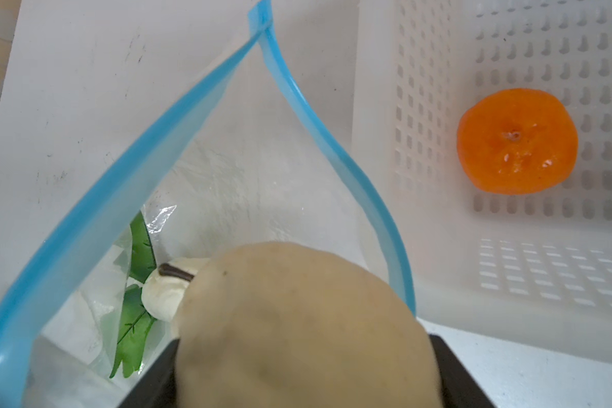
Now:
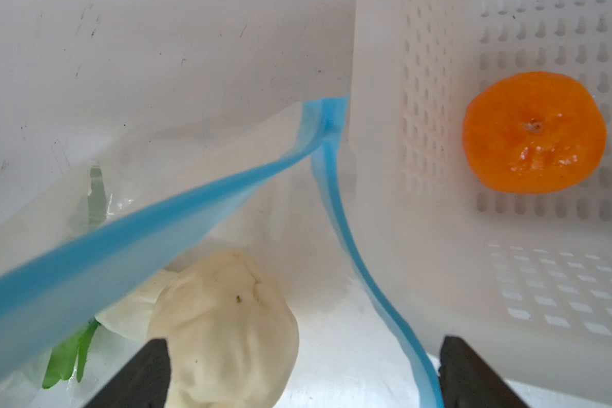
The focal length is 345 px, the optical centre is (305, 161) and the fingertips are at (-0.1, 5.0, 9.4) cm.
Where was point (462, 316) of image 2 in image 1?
[439, 285]
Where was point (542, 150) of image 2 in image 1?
[521, 155]
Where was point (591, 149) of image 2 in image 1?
[563, 154]
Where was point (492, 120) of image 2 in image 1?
[479, 130]
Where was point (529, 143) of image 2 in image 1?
[510, 149]
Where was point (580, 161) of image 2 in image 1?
[554, 164]
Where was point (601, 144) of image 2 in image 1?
[574, 150]
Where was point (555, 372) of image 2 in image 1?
[510, 327]
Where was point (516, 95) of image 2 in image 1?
[498, 108]
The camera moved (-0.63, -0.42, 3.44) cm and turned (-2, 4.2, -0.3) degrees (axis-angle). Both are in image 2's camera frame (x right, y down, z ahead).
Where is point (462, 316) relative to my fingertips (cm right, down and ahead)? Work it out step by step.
Match in image 1: (439, 285)
Lens distortion: small
With the camera's turn undone = (439, 285) rotated by (2, -4.2, 0.3) degrees = (409, 269)
Parallax in x = 409 - 462 = -53 px
Pixels from centre = 409 - 305 = 104 px
Depth = (focal length * move right - pixels from centre * move ahead) / parallax = (345 * (-0.63) - 104 * 3.44) / (-53) = (-217.35 - 357.76) / (-53) = -575.11 / (-53) = 10.9 cm
Right of the camera ≈ 4.9 cm
Down from the camera ≈ 4.5 cm
Offset = (right, down, depth) - fingertips = (4.9, 4.5, 10.9) - (-0.1, 5.0, 9.4) = (5.0, -0.5, 1.5) cm
Would the fingertips close on that exact spot? no
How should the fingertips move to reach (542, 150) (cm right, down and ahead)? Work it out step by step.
Match in image 1: (521, 155)
Lens distortion: small
With the camera's turn undone = (521, 155) rotated by (2, -4.2, 0.3) degrees = (488, 144)
Parallax in x = 488 - 542 = -54 px
Pixels from centre = 488 - 305 = 183 px
Depth = (focal length * move right - pixels from centre * move ahead) / parallax = (345 * (-0.63) - 183 * 3.44) / (-54) = (-217.35 - 629.52) / (-54) = -846.87 / (-54) = 15.7 cm
Right of the camera = (x - centre x) * depth / focal length = (542 - 305) * 15.7 / 345 = 10.8 cm
Down from the camera = (y - centre y) * depth / focal length = (150 - 161) * 15.7 / 345 = -0.5 cm
Offset = (right, down, depth) - fingertips = (10.8, -0.5, 15.7) - (-0.1, 5.0, 9.4) = (10.9, -5.5, 6.3) cm
Would the fingertips close on that exact spot? no
